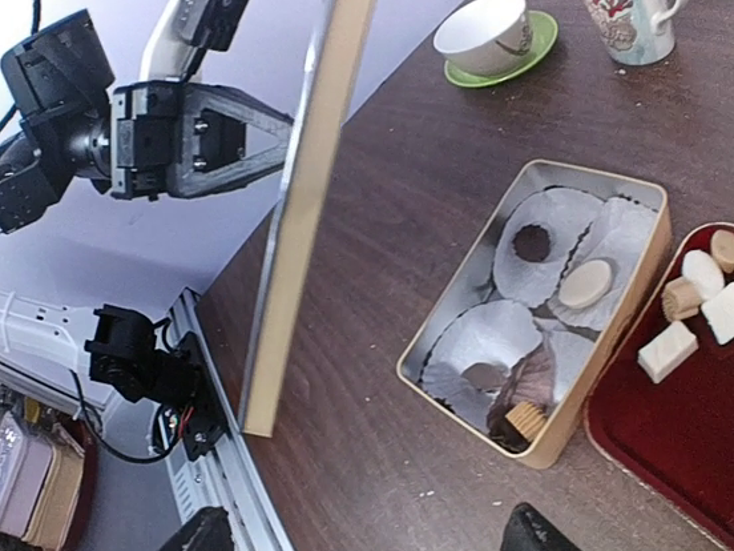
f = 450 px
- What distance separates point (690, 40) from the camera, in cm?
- 32.6 cm, roughly.
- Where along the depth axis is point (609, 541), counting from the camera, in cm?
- I'd say 20.0 cm.
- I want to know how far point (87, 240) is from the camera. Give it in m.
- It's about 0.571 m away.
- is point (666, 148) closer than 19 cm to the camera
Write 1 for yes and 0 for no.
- 0
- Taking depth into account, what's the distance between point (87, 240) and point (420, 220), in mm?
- Looks like 479 mm.
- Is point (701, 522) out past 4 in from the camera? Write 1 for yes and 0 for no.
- 1
